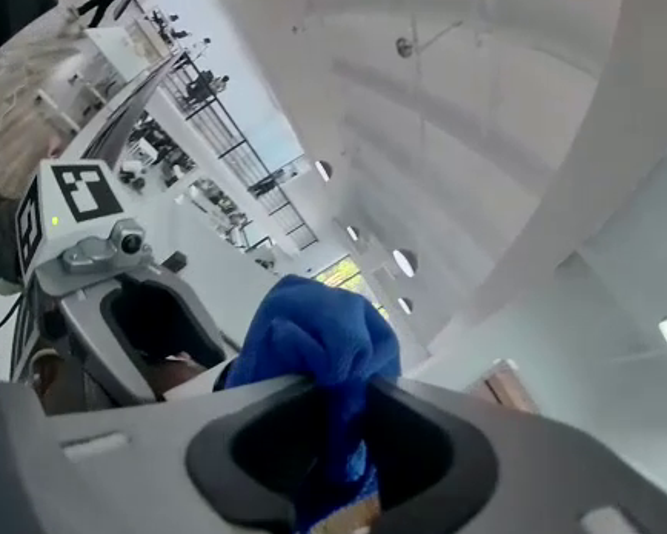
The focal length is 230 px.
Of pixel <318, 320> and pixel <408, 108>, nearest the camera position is pixel <318, 320>.
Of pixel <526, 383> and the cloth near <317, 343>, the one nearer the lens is the cloth near <317, 343>.
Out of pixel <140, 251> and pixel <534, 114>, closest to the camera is pixel <140, 251>.
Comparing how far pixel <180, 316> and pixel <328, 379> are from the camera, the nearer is pixel <328, 379>.
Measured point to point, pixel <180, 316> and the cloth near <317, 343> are 14.7 centimeters apart.
